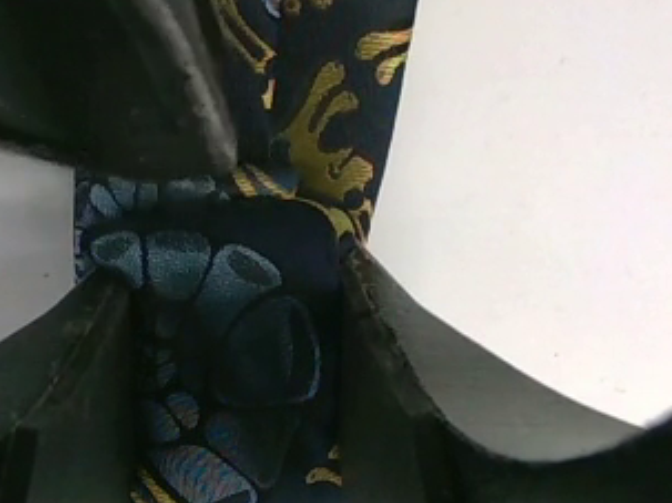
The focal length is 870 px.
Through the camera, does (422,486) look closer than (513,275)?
Yes

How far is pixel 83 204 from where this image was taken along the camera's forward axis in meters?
0.131

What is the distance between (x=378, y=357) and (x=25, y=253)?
7.5 centimetres

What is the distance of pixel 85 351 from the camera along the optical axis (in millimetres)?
94

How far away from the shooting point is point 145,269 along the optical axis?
12.1cm

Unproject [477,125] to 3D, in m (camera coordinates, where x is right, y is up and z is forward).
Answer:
(0.024, 0.021, 0.147)

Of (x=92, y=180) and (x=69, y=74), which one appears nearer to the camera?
(x=69, y=74)

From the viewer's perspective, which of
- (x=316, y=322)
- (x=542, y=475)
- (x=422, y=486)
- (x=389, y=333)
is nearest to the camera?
(x=542, y=475)

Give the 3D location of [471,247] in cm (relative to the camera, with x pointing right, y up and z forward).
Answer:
(2.3, 0.1, 15.6)

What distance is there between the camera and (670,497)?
3.9cm

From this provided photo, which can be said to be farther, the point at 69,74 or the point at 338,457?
the point at 338,457

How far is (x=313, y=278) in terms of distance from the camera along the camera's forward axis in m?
0.121

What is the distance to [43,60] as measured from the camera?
7.6 cm

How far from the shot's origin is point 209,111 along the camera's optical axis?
8.8 centimetres

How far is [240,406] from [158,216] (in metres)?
0.029

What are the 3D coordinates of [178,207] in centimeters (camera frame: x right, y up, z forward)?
(-2.3, 0.6, 12.4)

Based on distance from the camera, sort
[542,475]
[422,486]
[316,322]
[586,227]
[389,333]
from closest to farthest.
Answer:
1. [542,475]
2. [422,486]
3. [389,333]
4. [316,322]
5. [586,227]

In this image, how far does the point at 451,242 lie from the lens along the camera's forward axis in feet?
0.508

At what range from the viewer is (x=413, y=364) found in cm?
9.3

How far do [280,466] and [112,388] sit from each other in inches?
1.21

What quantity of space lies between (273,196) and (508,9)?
5.0 centimetres

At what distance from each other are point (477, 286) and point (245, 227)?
0.055 meters

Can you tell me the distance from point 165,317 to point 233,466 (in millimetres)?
24
